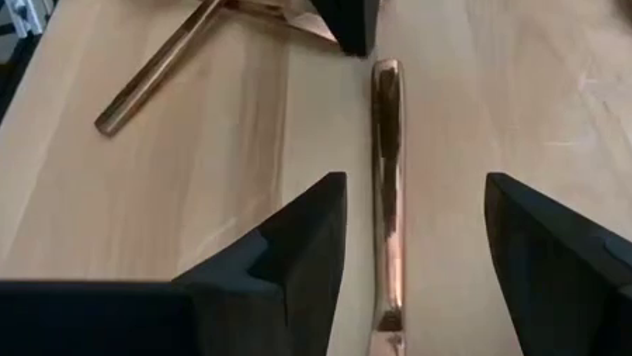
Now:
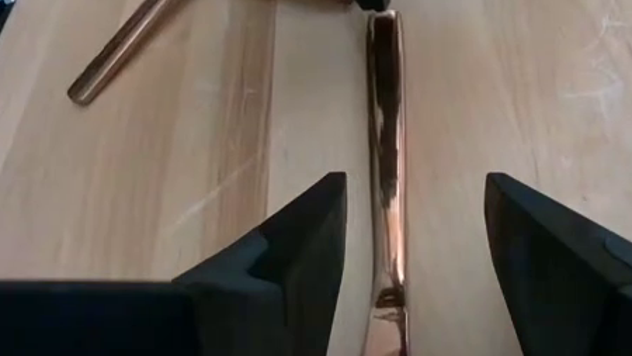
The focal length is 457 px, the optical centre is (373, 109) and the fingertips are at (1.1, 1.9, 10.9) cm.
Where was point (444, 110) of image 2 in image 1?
[439, 155]
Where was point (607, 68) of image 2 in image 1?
[584, 120]
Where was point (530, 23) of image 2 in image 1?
[517, 76]
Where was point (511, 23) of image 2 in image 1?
[501, 75]
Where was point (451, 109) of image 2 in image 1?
[445, 154]
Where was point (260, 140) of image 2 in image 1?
[274, 172]
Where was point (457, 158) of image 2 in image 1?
[450, 197]
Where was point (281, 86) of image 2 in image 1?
[293, 124]
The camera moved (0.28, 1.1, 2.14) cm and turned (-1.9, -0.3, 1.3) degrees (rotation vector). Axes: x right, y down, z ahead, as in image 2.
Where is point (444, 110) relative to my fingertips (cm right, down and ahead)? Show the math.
Same point in image 1: (439, 155)
Lens distortion: small
Corrected for the turn = (439, 155) rotated by (1.9, 0.3, -1.3) degrees = (442, 138)
Parallax in y = 138 − 110 = 28 px
Pixels from centre = 138 − 109 = 29 px
Depth = (focal length × move down − pixels from centre × move ahead) ÷ parallax = (457 × 1.1 − 29 × 2.14) ÷ 28 = (502.7 − 62.06) ÷ 28 = 440.64 ÷ 28 = 15.7 cm
Right of the camera = (x − centre x) × depth ÷ focal length = (444 − 373) × 15.7 ÷ 457 = 2.4 cm
Down from the camera = (y − centre y) × depth ÷ focal length = (110 − 109) × 15.7 ÷ 457 = 0.0 cm
Offset = (right, down, depth) − fingertips = (2.4, 0.0, 15.7) − (1.1, 1.9, 10.9) = (1.3, -1.9, 4.8) cm
Would closing now pinch that exact spot? no
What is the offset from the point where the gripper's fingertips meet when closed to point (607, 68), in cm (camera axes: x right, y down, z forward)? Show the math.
Same point in image 1: (584, 120)
Lens distortion: small
Corrected for the turn = (584, 120) rotated by (1.9, 0.3, -1.3) degrees = (587, 100)
Parallax in y = 100 − 68 = 32 px
Pixels from centre = 100 − 109 = -9 px
Depth = (focal length × move down − pixels from centre × move ahead) ÷ parallax = (457 × 1.1 − (-9) × 2.14) ÷ 32 = (502.7 − (-19.26)) ÷ 32 = 521.96 ÷ 32 = 16.3 cm
Right of the camera = (x − centre x) × depth ÷ focal length = (607 − 373) × 16.3 ÷ 457 = 8.3 cm
Down from the camera = (y − centre y) × depth ÷ focal length = (68 − 109) × 16.3 ÷ 457 = -1.5 cm
Offset = (right, down, depth) − fingertips = (8.3, -1.5, 16.3) − (1.1, 1.9, 10.9) = (7.2, -3.4, 5.4) cm
Would closing now pinch that exact spot? no
